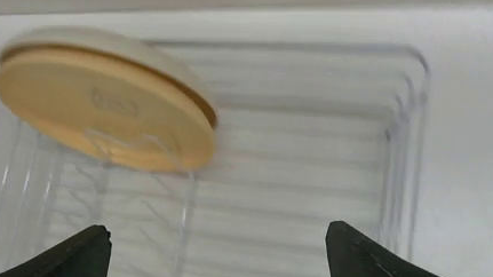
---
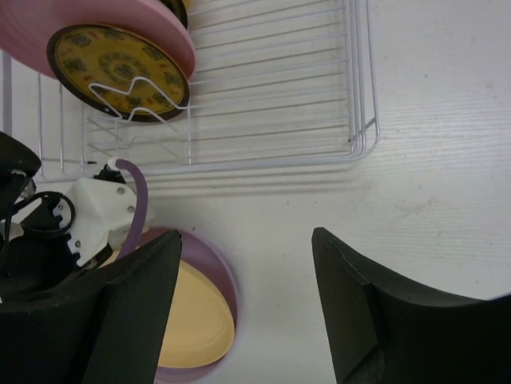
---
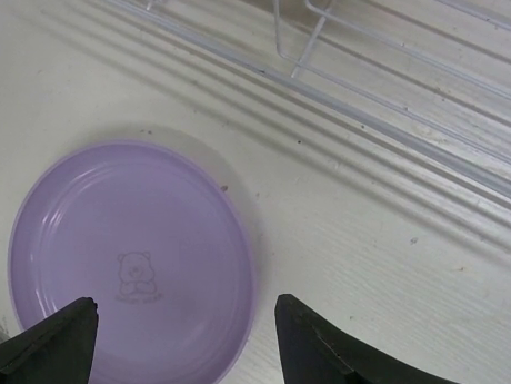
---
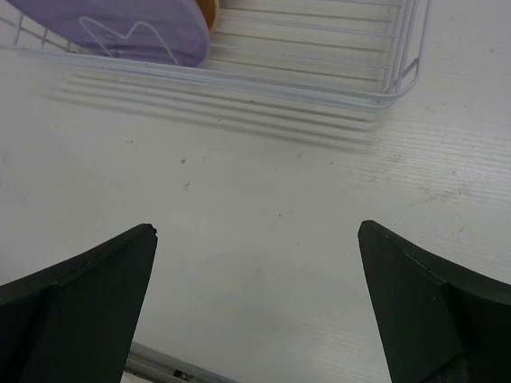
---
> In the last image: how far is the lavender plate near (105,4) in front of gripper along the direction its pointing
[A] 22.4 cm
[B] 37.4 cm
[A]
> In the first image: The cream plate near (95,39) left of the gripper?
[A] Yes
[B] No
[A]
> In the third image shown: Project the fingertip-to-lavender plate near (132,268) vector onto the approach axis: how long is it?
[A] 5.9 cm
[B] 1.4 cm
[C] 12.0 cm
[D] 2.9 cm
[C]
